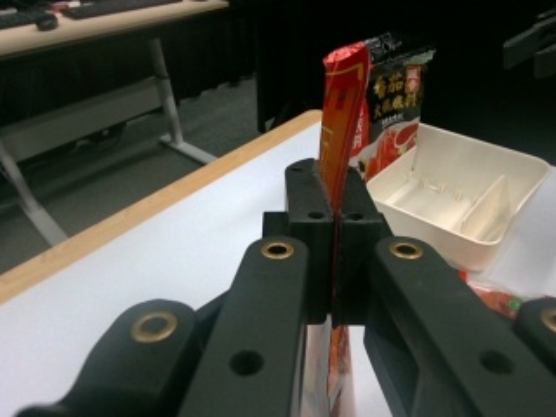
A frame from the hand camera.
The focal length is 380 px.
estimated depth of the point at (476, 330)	5.2 centimetres
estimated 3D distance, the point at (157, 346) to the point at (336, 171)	6.1 centimetres
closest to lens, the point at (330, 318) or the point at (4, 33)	the point at (330, 318)
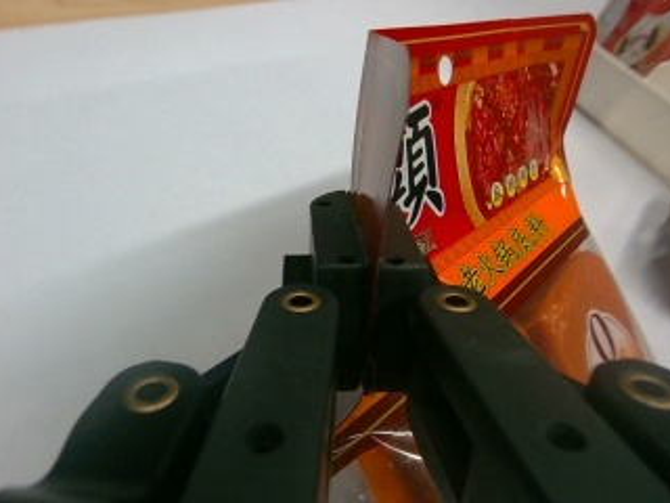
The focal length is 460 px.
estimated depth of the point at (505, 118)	16.2 centimetres
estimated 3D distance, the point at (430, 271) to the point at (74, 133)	23.2 centimetres
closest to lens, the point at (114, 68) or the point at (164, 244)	the point at (164, 244)
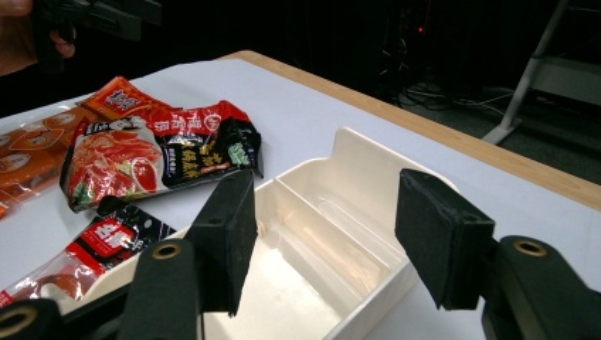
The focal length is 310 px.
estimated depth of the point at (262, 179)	36.1 centimetres
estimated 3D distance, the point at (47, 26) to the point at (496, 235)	50.2 centimetres
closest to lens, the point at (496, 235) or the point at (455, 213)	the point at (455, 213)
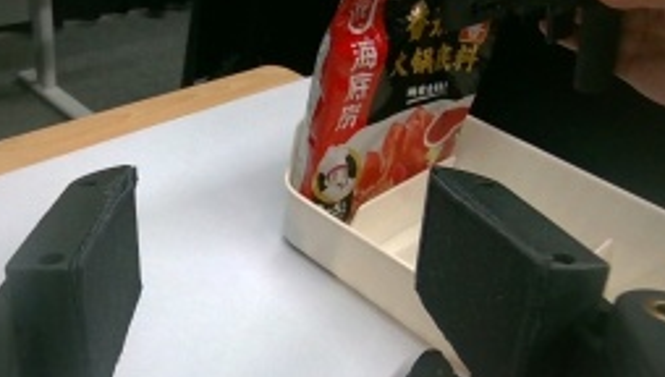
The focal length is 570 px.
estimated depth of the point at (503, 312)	8.9 centimetres
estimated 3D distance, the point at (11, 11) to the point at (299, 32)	89.5 centimetres
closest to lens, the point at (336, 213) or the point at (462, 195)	the point at (462, 195)
